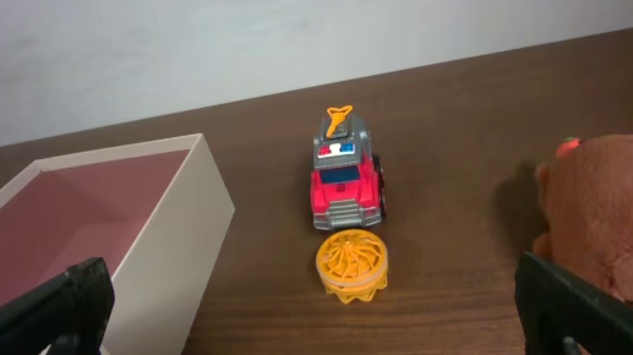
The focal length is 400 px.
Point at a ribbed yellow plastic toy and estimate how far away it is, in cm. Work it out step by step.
Position in the image: (353, 252)
Opposite edges: (317, 270), (387, 261)
Size in pixels = √((387 - 317)² + (270 - 261)²) = 71 px
Physical size ≈ 5.0 cm
Distance = focal length · physical size / size in pixels = 400 · 5.0 / 71 = 28.2 cm
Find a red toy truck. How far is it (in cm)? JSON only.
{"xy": [348, 183], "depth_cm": 32.5}
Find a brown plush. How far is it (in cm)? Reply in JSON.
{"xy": [620, 184], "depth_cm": 21.4}
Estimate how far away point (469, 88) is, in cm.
51.1
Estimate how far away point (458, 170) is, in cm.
37.9
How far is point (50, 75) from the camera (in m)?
0.668
